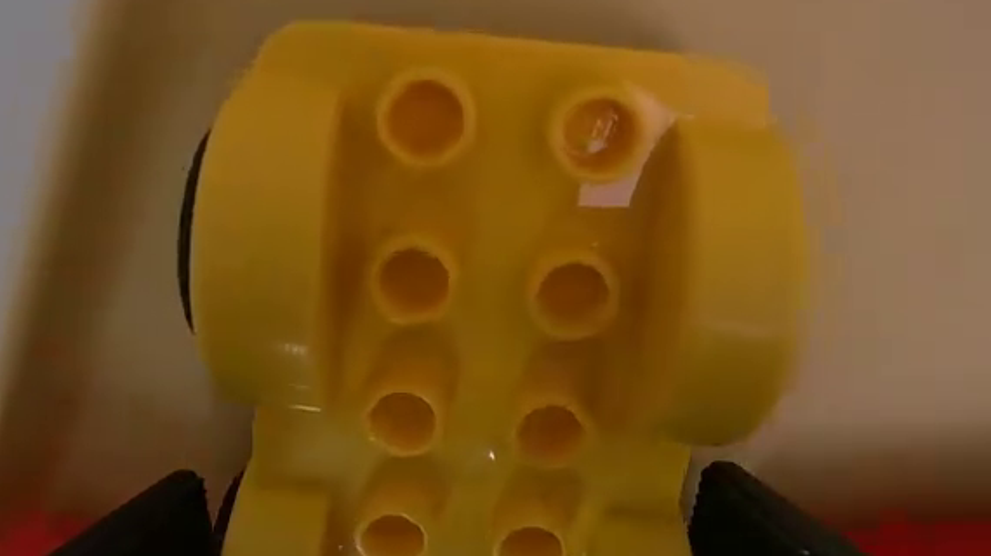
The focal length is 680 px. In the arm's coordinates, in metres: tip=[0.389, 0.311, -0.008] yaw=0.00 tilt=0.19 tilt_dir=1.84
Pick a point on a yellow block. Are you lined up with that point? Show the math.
Yellow block: pixel (491, 270)
Spot straight below the gripper: (453, 506)
Error right in the image ~ 0.005 m
Error up in the image ~ 0.039 m
Image right, in the arm's axes = (cos(yaw), sin(yaw)) = (cos(0.00), sin(0.00)) = (1.000, 0.000)
Image up, in the arm's axes = (-sin(yaw), cos(yaw)) = (0.000, 1.000)
Move = error right * image right + error up * image up = 0.005 * (1.000, 0.000) + 0.039 * (0.000, 1.000) = (0.005, 0.039) m
Goal = tip + move = (0.389, 0.311) + (0.005, 0.039) = (0.394, 0.350) m
Length of the move = sqrt(0.005**2 + 0.039**2) = 0.039 m
Lined up (within 0.02 m)? 0.039 >= 0.02, so no
